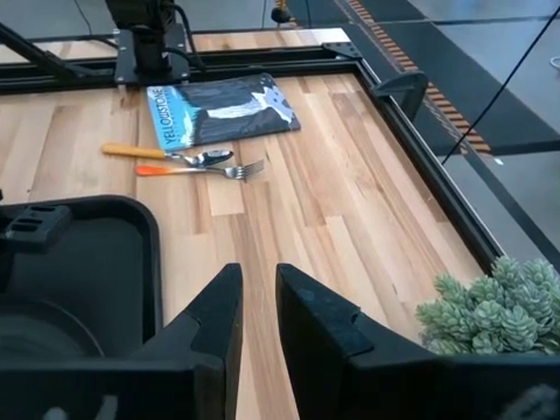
**Question:** How far should the hand move laterally to line up with the fork at (x=228, y=170) in mm?
**Answer:** 8 millimetres left.

**Question:** Range to the fork at (x=228, y=170)?
Options: 524 millimetres | 242 millimetres
**Answer:** 524 millimetres

